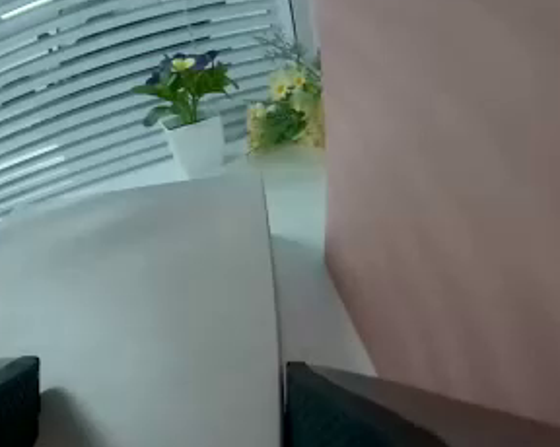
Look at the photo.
Query: How far is the point at column 127, row 183 from me, looking through this camera in m? Format: JSON
Result: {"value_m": 0.364}
Query: From where this photo was taken, how far away is the point at column 310, row 183 in m? Format: JSON
Result: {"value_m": 0.321}
Query: what depth is the point at column 183, row 162 at
I need it in m. Format: JSON
Result: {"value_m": 0.337}
Query: If I'm looking through this camera, how far away is the point at column 172, row 80 in m? Format: JSON
Result: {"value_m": 0.285}
Query: How far off is the point at column 407, row 144 from whoever took this picture in m? Format: JSON
Result: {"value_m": 0.107}
Query: depth of the point at column 368, row 113
I need it in m. Format: JSON
Result: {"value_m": 0.124}
Query: Quick one: depth of the point at column 403, row 263 in m? Format: JSON
Result: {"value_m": 0.124}
